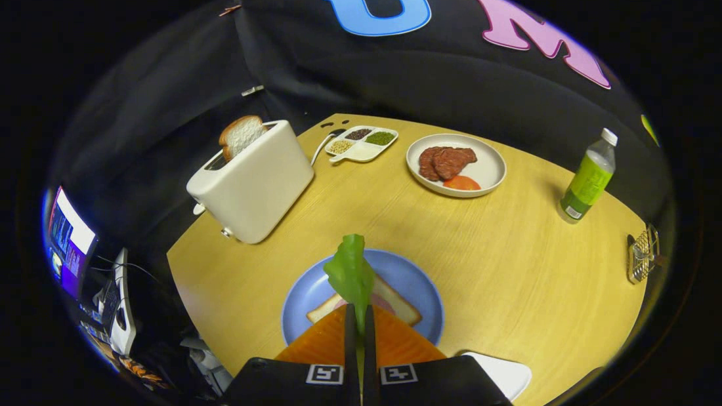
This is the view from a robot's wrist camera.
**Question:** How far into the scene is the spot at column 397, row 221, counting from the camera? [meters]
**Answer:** 0.331

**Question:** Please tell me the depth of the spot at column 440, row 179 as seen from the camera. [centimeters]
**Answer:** 36.9

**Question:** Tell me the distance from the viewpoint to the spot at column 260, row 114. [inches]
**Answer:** 31.9

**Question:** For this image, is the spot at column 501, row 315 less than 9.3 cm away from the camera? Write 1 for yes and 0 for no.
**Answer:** 0

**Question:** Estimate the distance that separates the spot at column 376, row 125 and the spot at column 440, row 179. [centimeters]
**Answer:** 31.5

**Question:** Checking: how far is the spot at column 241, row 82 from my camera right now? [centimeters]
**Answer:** 67.5

